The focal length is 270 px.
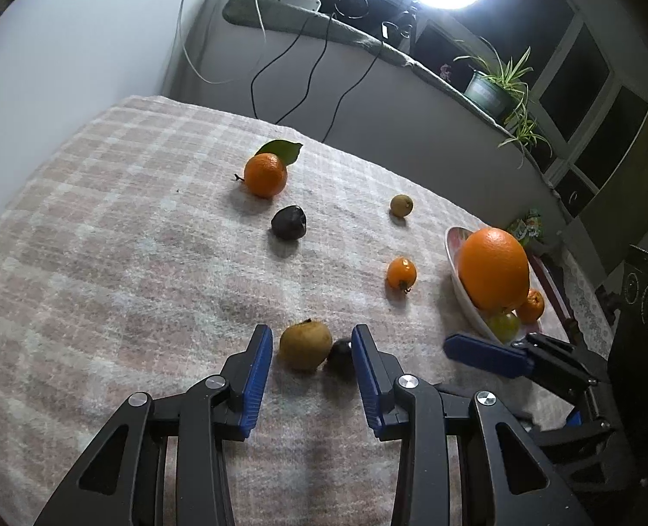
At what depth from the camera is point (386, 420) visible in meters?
0.07

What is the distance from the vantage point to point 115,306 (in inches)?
4.18

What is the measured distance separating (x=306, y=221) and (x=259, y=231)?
4.7 cm

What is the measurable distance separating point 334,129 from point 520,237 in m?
0.81

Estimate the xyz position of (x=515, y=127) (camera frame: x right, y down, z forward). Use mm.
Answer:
(526, -366, 514)

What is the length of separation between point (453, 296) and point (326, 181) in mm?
178

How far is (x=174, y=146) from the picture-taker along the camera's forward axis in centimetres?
20.6

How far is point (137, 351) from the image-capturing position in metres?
0.10

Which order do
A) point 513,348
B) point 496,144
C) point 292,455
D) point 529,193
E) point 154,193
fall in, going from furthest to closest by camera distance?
1. point 529,193
2. point 496,144
3. point 154,193
4. point 513,348
5. point 292,455

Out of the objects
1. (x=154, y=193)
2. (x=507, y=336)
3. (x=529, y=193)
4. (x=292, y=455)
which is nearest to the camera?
(x=292, y=455)

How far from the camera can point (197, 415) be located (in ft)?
0.20

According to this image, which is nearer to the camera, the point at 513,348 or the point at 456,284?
the point at 513,348

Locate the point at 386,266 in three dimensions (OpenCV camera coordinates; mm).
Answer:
(54, 3, 226)

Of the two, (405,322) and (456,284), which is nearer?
(405,322)

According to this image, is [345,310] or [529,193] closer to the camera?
[345,310]

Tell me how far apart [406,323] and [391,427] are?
0.432ft

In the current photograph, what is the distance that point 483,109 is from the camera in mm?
572

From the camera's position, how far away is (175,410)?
6.3 centimetres

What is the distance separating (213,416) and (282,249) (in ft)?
0.44

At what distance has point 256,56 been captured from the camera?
421mm

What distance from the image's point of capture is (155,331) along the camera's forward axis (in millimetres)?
110

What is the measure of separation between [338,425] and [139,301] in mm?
124

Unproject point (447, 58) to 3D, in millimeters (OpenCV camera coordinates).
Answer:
(647, -1047, 950)
